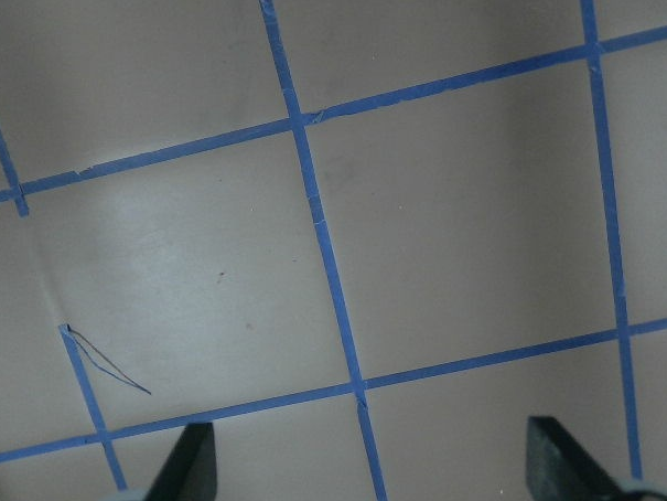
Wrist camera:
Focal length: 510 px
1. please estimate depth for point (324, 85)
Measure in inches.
Around 16.0 inches
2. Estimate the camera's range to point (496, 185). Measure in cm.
Around 42.4 centimeters
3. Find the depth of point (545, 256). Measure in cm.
Around 43.8 centimeters
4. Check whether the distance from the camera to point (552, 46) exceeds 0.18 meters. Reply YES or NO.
YES
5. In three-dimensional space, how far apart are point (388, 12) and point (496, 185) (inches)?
Around 6.4 inches
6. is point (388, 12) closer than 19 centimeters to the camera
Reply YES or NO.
NO
